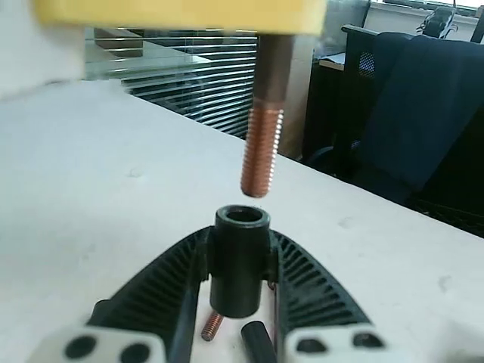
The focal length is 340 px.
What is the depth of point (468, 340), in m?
0.280
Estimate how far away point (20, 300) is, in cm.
24.1
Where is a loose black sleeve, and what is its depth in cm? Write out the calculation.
Pixel: (257, 332)
Edge pixels: (245, 347), (270, 340)
Span in the image = √((270 − 245)² + (347 − 340)²) = 26 px
Physical span ≈ 1.8 cm
Depth = focal length × physical span ÷ span in the image = 340 × 1.8 ÷ 26 = 23.5 cm
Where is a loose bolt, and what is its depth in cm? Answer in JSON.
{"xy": [212, 324], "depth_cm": 24.7}
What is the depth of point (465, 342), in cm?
27.8
